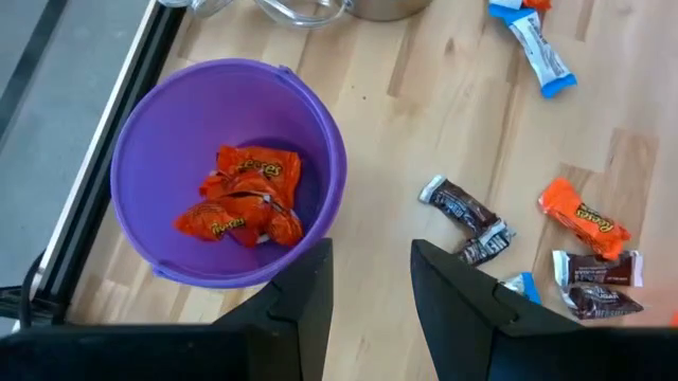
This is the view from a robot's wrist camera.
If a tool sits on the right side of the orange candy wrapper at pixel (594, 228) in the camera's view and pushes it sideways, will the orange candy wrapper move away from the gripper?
no
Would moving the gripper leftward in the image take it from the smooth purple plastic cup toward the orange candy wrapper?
no
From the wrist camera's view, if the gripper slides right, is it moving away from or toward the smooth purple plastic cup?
away from
